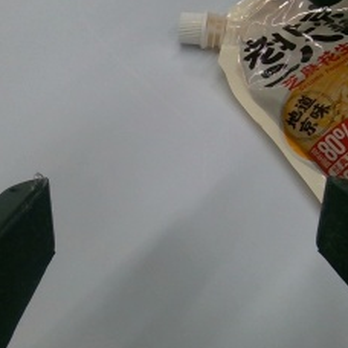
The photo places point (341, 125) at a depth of 148 millimetres.
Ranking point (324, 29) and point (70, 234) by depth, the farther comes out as point (324, 29).
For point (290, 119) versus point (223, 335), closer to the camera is point (223, 335).
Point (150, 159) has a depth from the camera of 169 millimetres.
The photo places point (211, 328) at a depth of 132 millimetres.
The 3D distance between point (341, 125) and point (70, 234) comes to 131 millimetres.
